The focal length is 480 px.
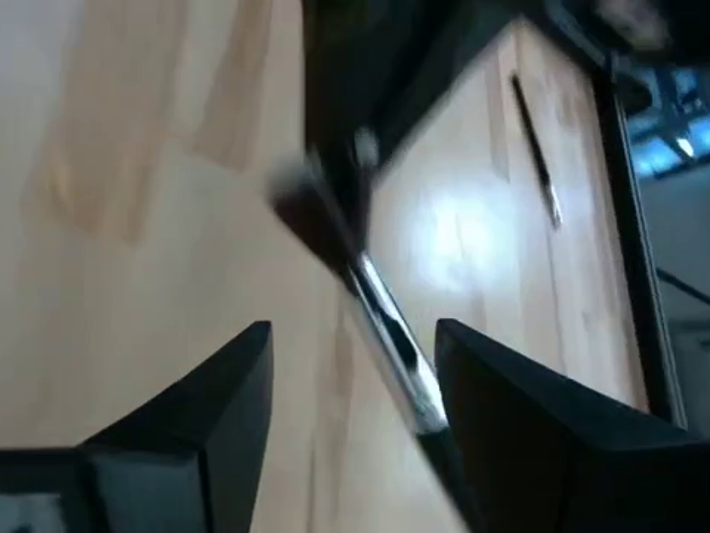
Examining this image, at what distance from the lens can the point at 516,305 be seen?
1.143 feet

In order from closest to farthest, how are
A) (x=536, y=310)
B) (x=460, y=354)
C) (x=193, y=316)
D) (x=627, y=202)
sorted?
(x=460, y=354) → (x=193, y=316) → (x=536, y=310) → (x=627, y=202)

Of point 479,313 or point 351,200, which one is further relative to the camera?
point 479,313

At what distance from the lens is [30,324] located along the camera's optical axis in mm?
154

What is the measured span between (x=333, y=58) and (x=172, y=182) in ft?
0.412

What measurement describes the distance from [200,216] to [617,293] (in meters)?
0.402

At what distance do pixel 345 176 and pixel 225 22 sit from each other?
0.182 meters

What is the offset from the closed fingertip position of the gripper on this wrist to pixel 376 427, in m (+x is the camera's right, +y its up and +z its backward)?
(0.008, -0.061, -0.130)

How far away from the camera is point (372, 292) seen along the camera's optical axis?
107mm

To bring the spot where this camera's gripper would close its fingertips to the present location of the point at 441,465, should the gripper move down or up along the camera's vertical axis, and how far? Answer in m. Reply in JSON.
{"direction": "down", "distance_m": 0.031}

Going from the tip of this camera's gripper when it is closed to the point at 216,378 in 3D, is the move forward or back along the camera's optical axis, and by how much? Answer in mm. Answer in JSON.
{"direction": "back", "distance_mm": 35}

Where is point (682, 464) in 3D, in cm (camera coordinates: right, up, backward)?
(3.1, -1.9, -4.8)

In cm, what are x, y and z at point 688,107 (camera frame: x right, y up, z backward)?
(194.5, 93.1, -294.4)

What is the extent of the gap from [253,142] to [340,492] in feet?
0.554

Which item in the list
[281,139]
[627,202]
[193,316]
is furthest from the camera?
[627,202]

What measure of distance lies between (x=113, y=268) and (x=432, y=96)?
13.4cm

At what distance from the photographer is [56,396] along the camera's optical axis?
0.506ft

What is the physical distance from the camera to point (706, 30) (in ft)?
0.426

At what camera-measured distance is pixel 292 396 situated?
21.3cm

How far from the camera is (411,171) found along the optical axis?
0.309 metres

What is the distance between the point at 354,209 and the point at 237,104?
156mm

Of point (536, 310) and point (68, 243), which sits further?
point (536, 310)

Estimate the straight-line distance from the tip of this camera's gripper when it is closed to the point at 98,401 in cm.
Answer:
11.0

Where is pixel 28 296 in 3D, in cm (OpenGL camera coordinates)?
(-11.1, -1.0, -15.6)

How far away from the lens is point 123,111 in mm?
194

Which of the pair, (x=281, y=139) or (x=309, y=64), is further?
(x=281, y=139)

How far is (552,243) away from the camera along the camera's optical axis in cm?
40.4
